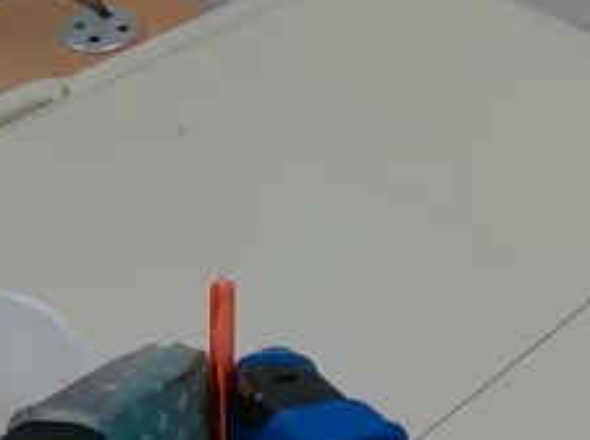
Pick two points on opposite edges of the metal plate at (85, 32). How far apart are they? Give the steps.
Actual size ≈ 7.3 cm
Edges: (61, 30), (140, 30)
Size in the image = 140 − 61 = 79 px
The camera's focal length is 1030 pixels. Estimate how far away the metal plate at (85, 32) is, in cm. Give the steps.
Distance from the camera = focal length × actual size ÷ size in the image = 1030 × 7.3 ÷ 79 = 95.2 cm
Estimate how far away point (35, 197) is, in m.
0.44
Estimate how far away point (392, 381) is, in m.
0.38
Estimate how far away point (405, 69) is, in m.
0.51
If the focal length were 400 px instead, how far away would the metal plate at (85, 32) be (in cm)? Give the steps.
Distance from the camera = focal length × actual size ÷ size in the image = 400 × 7.3 ÷ 79 = 37.0 cm
